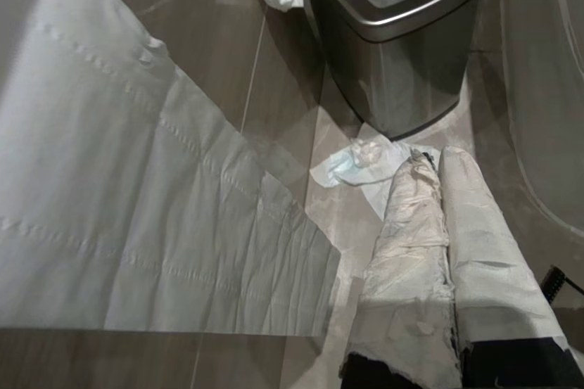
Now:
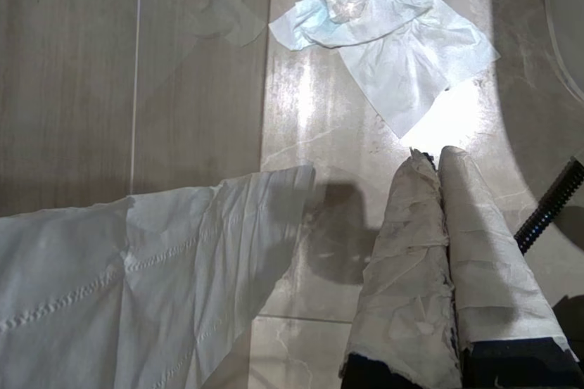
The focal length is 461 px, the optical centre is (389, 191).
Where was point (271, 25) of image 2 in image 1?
[311, 170]
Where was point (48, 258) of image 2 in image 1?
[245, 166]
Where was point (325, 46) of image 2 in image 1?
[351, 184]
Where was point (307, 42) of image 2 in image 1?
[338, 181]
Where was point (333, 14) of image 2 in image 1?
[357, 161]
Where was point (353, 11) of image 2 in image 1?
[372, 158]
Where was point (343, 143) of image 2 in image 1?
[362, 256]
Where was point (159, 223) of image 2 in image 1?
[272, 194]
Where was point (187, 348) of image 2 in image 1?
[269, 290]
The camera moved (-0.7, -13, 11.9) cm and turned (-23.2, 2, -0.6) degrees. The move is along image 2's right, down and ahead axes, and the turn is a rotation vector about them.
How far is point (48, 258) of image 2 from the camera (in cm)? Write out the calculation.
Same point in image 1: (245, 166)
Lens distortion: small
With the camera's turn undone = (245, 166) rotated by (23.2, -2, 0.6) degrees = (210, -40)
Parallax in y = -40 - 258 = -298 px
Pixels from centre = -40 - 191 = -231 px
Depth = (focal length × move down - pixels from centre × move ahead) / parallax = (461 × (-13) - (-231) × 11.9) / (-298) = (-5993 - (-2748.9)) / (-298) = -3244.1 / (-298) = 10.9 cm
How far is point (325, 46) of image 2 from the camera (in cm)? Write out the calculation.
Same point in image 1: (351, 184)
Lens distortion: small
With the camera's turn undone = (351, 184) rotated by (23.2, -2, 0.6) degrees = (331, -16)
Parallax in y = -16 - 46 = -62 px
Pixels from centre = -16 - 191 = -207 px
Depth = (focal length × move down - pixels from centre × move ahead) / parallax = (461 × (-13) - (-207) × 11.9) / (-62) = (-5993 - (-2463.3)) / (-62) = -3529.7 / (-62) = 56.9 cm
